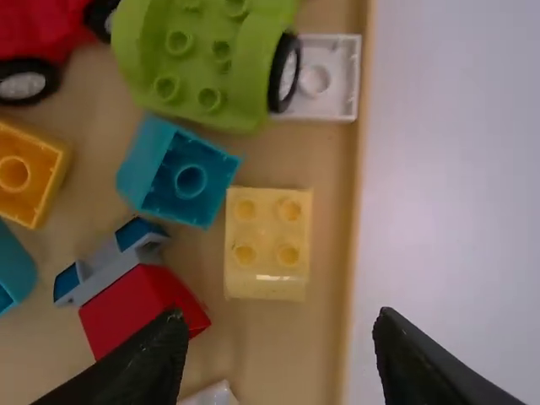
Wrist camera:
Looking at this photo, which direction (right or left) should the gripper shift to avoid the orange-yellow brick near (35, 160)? right
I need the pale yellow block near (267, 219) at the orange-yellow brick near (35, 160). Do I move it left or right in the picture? left
